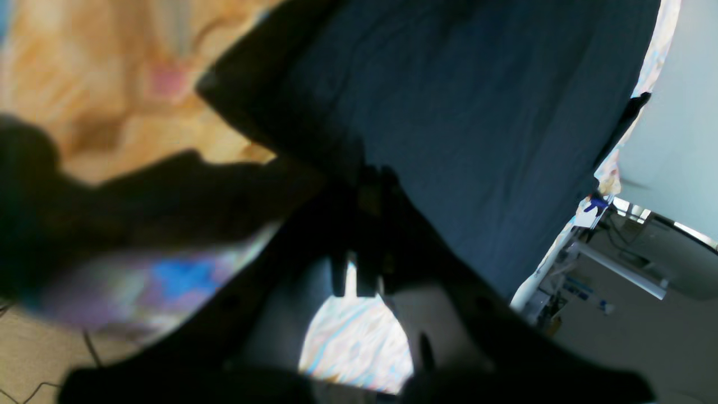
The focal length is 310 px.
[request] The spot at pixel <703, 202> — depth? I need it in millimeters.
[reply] 776
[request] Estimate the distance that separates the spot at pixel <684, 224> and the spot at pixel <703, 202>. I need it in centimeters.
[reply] 11.7
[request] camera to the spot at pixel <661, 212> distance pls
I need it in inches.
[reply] 35.0
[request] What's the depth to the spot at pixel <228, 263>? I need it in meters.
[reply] 0.111
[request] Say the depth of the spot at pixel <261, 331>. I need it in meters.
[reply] 0.062
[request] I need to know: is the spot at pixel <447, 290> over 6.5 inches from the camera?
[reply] No
